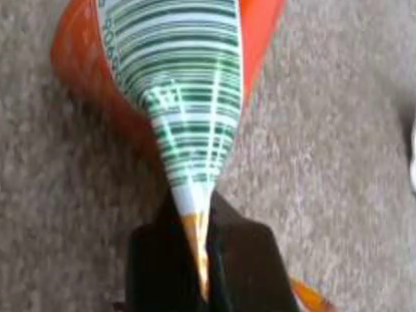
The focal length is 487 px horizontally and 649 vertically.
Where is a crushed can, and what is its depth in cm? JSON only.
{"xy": [184, 56], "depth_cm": 11.3}
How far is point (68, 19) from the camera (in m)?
0.121
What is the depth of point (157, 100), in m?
0.114
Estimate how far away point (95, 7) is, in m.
0.116
